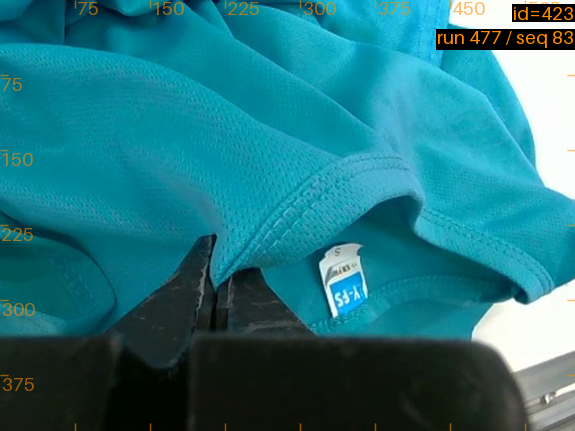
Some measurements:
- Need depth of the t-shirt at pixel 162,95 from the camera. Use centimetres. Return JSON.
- {"result_cm": 16.3}
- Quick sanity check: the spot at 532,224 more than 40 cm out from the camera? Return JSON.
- {"result": false}
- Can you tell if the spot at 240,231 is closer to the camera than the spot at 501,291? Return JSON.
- {"result": true}
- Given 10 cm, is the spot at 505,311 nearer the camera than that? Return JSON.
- {"result": false}
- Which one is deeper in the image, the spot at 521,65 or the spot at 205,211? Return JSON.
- {"result": "spot at 521,65"}
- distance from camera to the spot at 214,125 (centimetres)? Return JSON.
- {"result_cm": 15.3}
